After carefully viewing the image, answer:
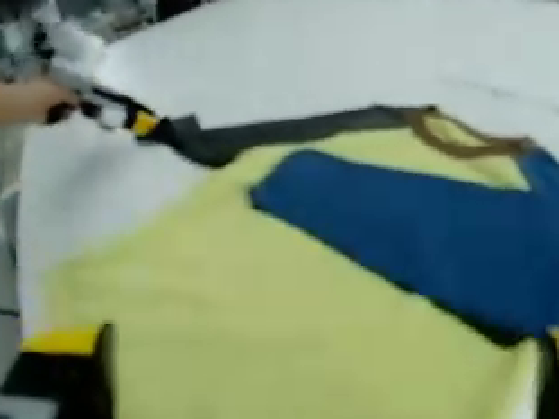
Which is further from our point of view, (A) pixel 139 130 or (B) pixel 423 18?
(B) pixel 423 18

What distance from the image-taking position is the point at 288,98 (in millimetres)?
514

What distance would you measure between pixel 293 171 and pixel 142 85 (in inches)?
22.51

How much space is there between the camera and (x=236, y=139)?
0.429m

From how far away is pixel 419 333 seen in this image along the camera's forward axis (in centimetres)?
20.2

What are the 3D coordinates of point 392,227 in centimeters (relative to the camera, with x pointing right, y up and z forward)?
(8.3, -1.4, 27.0)

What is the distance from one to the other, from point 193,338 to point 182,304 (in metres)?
0.034

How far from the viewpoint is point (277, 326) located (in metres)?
0.235

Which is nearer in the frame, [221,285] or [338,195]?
[221,285]

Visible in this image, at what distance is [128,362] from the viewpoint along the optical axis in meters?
0.236

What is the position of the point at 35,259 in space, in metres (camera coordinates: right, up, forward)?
(-0.272, -0.065, 0.355)

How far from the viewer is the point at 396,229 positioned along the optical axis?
0.266 meters

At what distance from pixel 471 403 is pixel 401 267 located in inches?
4.15

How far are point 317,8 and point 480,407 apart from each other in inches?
44.15

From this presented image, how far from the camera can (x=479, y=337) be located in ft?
0.614

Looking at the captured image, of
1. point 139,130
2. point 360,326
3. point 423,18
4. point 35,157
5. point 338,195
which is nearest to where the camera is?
point 360,326

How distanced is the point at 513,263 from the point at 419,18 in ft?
2.294

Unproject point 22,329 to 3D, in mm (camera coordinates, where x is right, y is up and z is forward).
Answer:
(-238, -119, 278)

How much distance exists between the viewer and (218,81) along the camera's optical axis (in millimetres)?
642

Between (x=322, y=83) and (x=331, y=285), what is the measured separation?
364mm

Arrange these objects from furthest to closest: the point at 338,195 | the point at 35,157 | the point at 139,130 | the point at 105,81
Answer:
the point at 105,81
the point at 35,157
the point at 139,130
the point at 338,195

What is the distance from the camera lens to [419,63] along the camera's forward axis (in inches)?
20.09

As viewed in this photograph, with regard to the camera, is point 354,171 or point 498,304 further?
point 354,171
